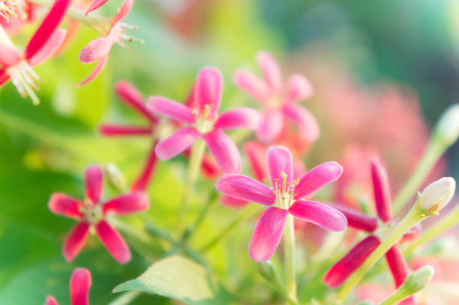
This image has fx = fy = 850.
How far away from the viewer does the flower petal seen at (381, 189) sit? 228 mm
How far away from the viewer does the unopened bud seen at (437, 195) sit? 214 mm
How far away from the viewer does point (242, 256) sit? 312 mm
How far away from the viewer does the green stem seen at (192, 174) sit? 246 mm
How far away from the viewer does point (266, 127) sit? 256 mm
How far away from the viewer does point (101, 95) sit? 301 mm
